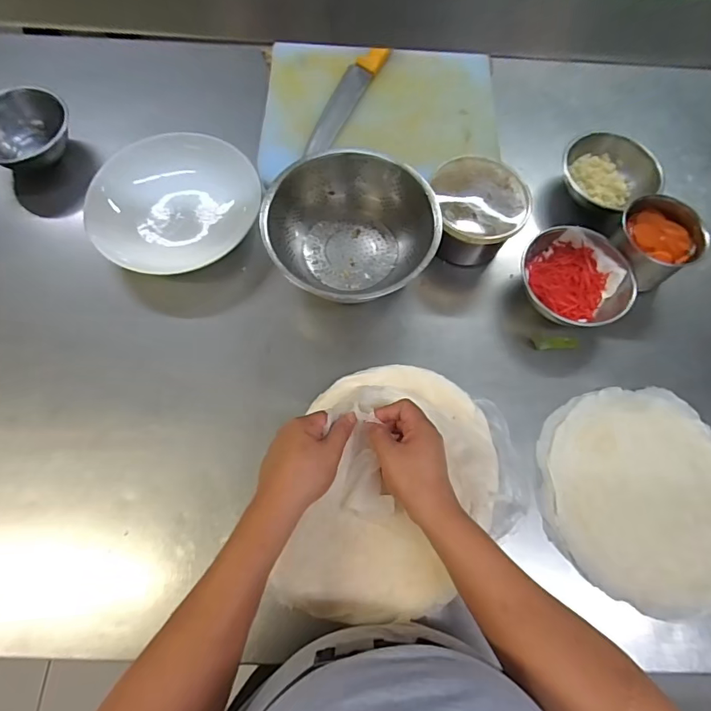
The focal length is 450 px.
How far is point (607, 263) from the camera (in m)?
0.639
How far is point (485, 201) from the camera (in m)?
0.623
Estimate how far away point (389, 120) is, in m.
0.746
